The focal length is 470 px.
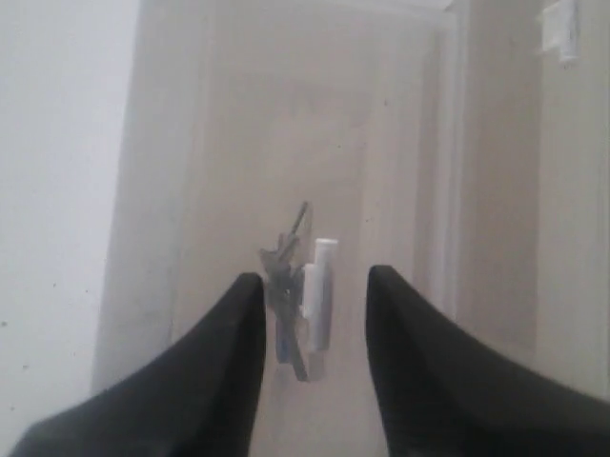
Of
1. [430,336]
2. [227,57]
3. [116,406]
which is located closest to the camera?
[116,406]

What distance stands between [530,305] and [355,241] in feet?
0.243

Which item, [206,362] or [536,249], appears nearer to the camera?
[206,362]

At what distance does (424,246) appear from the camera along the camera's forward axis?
0.159 m

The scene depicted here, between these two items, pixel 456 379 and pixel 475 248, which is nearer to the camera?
pixel 456 379

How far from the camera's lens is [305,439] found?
5.73 inches

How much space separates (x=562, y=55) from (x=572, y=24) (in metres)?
0.013

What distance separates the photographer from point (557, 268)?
0.176 meters

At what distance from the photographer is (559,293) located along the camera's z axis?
17.5 cm

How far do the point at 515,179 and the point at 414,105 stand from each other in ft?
0.158

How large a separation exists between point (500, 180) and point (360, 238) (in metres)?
0.059

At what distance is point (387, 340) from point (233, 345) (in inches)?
1.16

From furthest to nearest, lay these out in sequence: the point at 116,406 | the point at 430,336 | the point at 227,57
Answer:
1. the point at 227,57
2. the point at 430,336
3. the point at 116,406

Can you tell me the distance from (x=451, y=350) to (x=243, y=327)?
0.042 m

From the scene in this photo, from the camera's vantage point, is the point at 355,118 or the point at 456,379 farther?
the point at 355,118

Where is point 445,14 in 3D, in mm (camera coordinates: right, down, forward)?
(49, -67, 164)

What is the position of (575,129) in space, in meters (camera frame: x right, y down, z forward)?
(0.103, -0.030, 0.179)

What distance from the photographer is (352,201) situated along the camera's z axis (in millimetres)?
152

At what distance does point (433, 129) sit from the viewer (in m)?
0.162

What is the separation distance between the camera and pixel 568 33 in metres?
0.180

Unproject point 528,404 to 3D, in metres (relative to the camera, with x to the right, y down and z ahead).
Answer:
(0.030, 0.026, 0.063)

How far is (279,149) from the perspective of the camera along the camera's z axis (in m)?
0.146

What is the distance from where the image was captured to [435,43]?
16.2 centimetres
